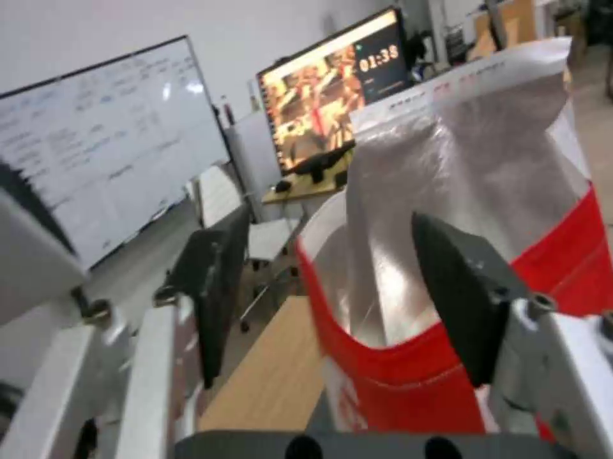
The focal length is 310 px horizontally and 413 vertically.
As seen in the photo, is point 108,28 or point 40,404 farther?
point 108,28

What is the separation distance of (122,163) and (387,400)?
281.1cm

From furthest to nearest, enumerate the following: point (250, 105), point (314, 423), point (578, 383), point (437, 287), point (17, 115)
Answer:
point (250, 105) > point (17, 115) > point (314, 423) > point (437, 287) > point (578, 383)

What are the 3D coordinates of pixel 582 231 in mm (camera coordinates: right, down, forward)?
(161, 0, 178)

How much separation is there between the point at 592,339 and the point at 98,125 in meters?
2.901

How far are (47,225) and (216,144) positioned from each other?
6.903 ft

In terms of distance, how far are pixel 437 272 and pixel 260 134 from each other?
3564 mm

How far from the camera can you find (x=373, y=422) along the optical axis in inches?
8.42

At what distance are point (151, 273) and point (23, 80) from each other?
1.361 m

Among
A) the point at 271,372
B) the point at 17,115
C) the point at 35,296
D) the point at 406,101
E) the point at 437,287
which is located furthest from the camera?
the point at 17,115

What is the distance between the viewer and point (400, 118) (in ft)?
1.407

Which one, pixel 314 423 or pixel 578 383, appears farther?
pixel 314 423

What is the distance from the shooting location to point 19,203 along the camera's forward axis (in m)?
1.144

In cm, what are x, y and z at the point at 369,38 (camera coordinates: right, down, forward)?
(28.4, -64.0, 137.1)

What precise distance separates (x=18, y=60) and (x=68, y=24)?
1.320ft

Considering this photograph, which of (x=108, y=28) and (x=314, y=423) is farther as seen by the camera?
(x=108, y=28)

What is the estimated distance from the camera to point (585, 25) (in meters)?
4.067

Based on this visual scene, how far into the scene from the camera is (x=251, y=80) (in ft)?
11.912

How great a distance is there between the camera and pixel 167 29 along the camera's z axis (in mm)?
2884

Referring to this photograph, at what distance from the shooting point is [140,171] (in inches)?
102.91

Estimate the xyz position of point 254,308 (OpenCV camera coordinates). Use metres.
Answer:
(-0.447, 0.515, 2.739)

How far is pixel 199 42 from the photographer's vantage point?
10.297 feet

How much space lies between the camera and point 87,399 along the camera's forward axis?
0.248ft
